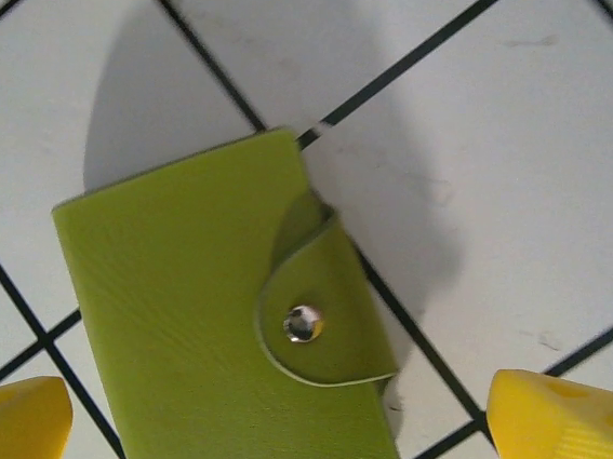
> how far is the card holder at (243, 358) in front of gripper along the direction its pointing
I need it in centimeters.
2.1 centimeters
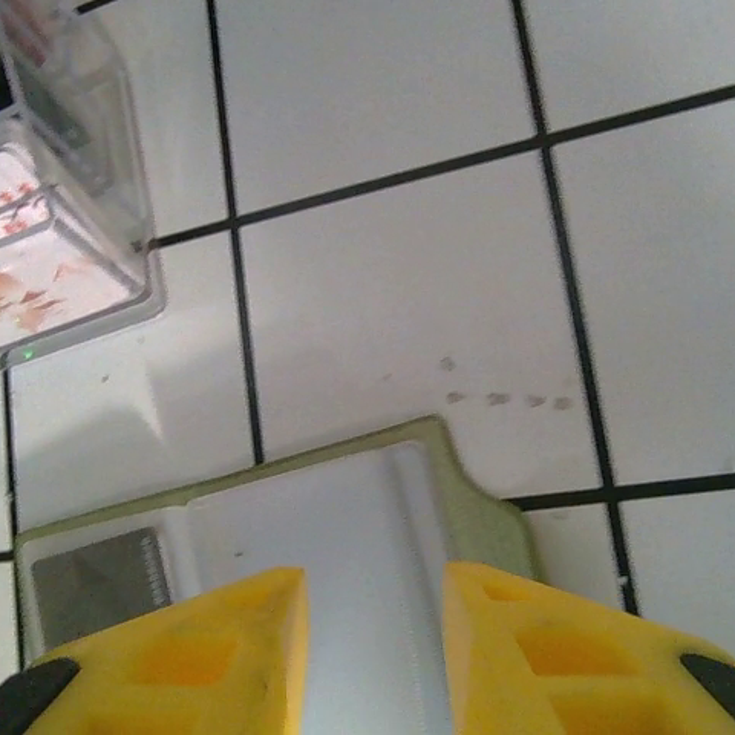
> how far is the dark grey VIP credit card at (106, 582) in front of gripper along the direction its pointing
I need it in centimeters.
7.2 centimeters
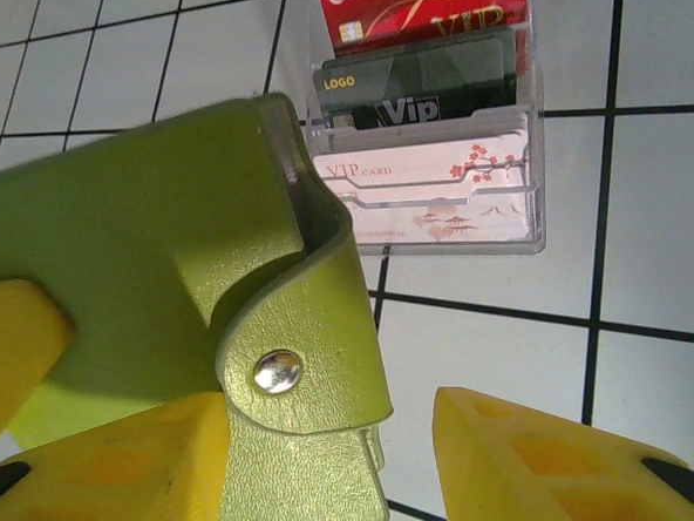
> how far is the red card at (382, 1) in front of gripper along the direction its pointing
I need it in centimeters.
16.1 centimeters
